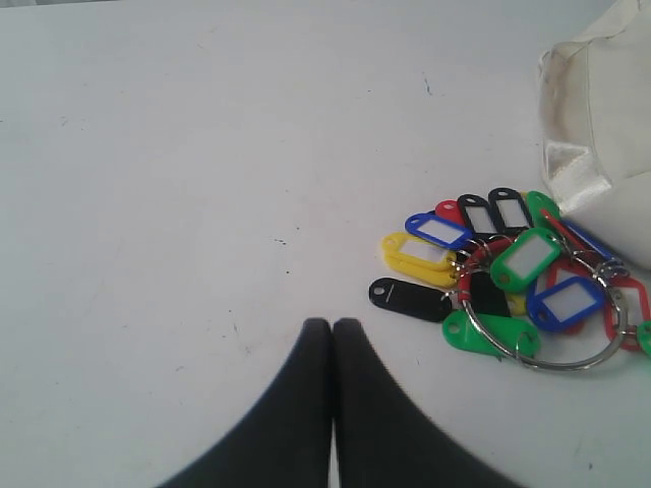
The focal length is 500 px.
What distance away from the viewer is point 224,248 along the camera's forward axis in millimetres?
322

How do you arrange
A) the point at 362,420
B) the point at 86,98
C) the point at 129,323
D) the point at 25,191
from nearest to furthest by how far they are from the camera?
the point at 362,420
the point at 129,323
the point at 25,191
the point at 86,98

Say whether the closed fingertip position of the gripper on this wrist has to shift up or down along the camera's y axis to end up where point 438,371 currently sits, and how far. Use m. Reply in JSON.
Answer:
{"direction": "down", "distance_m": 0.043}

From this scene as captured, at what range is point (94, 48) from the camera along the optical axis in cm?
55.7

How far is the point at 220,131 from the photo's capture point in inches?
16.67

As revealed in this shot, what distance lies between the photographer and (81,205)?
0.359 meters

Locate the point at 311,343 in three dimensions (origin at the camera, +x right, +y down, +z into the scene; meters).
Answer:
(-0.002, 0.024, 0.101)

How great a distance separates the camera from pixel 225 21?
59.8 cm

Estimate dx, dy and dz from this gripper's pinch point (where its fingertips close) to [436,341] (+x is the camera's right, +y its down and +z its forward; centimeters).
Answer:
(5.8, 3.1, 14.5)

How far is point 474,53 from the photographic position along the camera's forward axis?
504 mm

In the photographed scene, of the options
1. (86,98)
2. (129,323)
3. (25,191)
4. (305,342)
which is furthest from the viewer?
(86,98)

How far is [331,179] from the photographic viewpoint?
0.369 m

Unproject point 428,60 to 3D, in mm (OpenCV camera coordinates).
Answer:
(104, -160, 499)

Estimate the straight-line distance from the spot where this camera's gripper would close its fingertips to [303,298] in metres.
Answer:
0.171

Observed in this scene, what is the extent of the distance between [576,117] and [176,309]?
28.8cm

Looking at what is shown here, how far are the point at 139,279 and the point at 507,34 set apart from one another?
44.7 centimetres

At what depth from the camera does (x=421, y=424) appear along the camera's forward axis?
0.244ft

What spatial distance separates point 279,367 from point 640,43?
33.8 centimetres

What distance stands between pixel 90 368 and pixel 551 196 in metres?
0.299

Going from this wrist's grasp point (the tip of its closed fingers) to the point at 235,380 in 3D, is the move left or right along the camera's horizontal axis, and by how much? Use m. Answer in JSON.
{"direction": "left", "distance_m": 0.046}

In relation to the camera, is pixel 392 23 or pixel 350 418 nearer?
pixel 350 418

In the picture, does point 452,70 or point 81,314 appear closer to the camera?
point 81,314

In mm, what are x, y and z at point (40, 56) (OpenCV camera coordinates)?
(-307, -179, 548)

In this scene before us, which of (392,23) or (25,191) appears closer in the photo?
(25,191)

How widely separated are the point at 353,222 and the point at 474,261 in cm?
8.4

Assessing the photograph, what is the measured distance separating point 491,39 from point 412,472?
1.769 ft

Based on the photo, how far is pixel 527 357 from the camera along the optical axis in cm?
25.0
